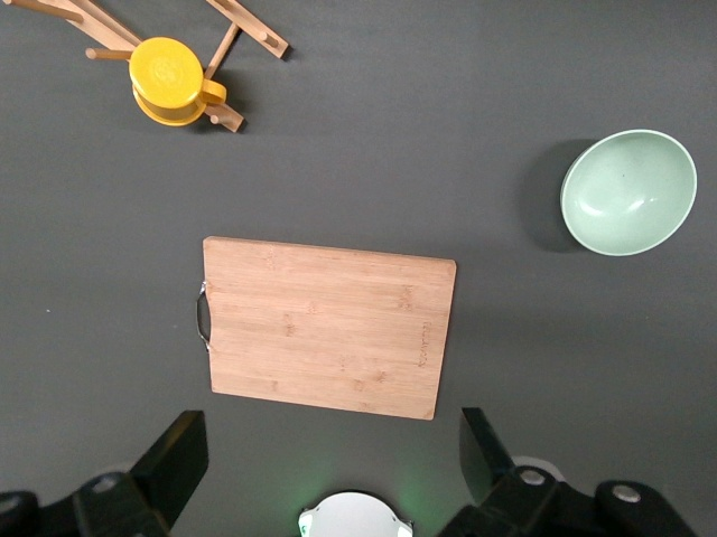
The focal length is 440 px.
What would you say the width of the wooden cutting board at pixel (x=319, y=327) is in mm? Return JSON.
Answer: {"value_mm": 325}
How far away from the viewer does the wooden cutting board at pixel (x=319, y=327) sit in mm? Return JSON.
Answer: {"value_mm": 595}
